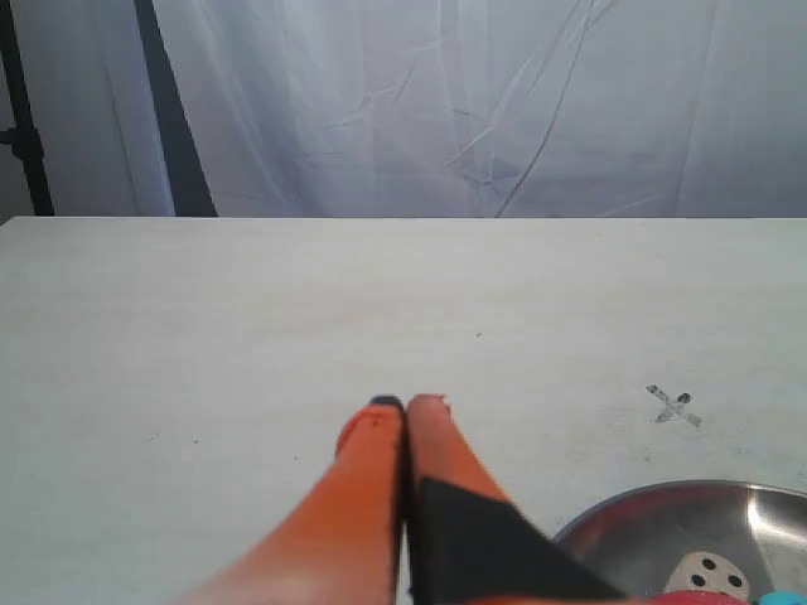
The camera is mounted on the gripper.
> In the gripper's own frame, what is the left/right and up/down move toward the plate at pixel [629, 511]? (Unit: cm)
11.7 cm right and 15.7 cm down
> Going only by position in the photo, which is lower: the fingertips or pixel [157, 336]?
the fingertips
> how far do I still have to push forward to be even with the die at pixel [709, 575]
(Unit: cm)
around 10.7 cm
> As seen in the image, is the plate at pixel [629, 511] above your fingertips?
no
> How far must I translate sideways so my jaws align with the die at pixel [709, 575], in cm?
13.1 cm right
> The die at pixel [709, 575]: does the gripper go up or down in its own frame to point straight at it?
down
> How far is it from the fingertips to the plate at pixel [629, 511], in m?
around 0.253 m
